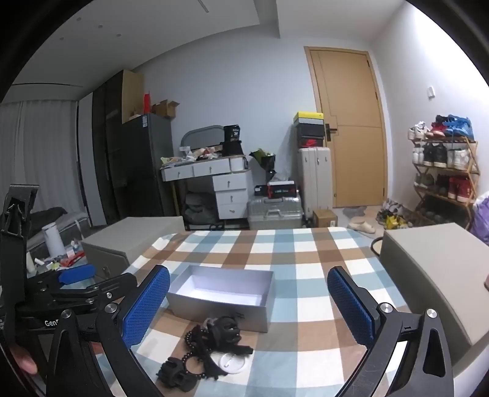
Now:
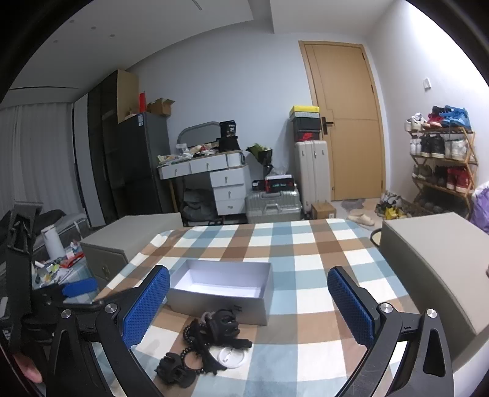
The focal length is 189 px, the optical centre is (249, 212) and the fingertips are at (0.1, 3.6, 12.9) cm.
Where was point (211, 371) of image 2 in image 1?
[213, 376]
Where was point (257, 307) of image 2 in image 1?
[259, 315]
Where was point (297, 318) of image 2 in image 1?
[298, 326]
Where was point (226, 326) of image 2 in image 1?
[228, 333]
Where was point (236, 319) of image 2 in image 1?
[237, 326]
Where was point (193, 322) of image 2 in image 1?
[195, 328]
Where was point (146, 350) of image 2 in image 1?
[146, 350]
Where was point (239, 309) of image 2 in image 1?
[241, 317]
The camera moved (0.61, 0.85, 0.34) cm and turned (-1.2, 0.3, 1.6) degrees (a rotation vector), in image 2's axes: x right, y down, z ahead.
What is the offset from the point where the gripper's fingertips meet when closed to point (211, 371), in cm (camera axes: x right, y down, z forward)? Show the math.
Match in image 1: (213, 376)
Lens distortion: too large to triangulate
Depth ≈ 18.0 cm
Right of the camera ≈ -5.0 cm
Down from the camera ≈ 21.1 cm
From the fingertips = (right, down, depth) − fingertips = (-5.0, 21.1, 18.0) − (0.1, 3.6, 12.9) = (-5.1, 17.5, 5.1) cm
Would closing now pinch that exact spot? no
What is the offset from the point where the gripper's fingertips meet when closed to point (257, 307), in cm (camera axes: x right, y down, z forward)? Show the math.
Match in image 1: (259, 315)
Lens distortion: too large to triangulate
Depth ≈ 25.2 cm
Right of the camera ≈ 1.1 cm
Down from the camera ≈ 14.0 cm
From the fingertips = (right, down, depth) − fingertips = (1.1, 14.0, 25.2) − (0.1, 3.6, 12.9) = (1.0, 10.4, 12.3) cm
Would closing now pinch that exact spot? no
